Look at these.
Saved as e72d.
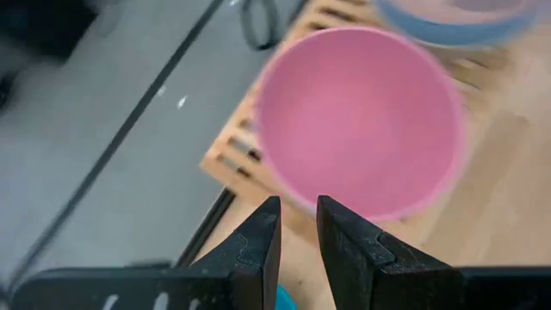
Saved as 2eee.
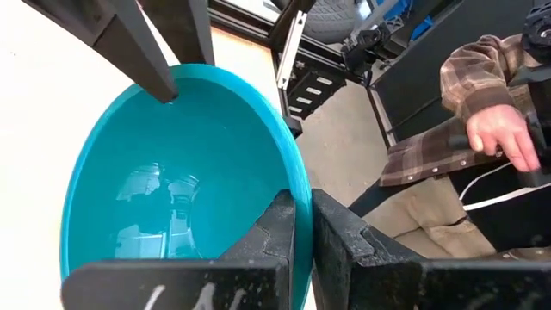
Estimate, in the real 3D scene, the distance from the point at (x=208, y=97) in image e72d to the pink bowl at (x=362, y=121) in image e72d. 146.1 cm.
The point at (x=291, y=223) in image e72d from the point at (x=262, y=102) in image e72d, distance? 16.1 cm.
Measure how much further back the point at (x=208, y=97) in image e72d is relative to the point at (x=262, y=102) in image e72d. 138.6 cm.
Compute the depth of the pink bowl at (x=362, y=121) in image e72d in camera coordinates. 23.7 cm.
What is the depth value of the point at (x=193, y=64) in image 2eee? 12.5 cm.
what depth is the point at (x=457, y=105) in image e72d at 19.7 cm.
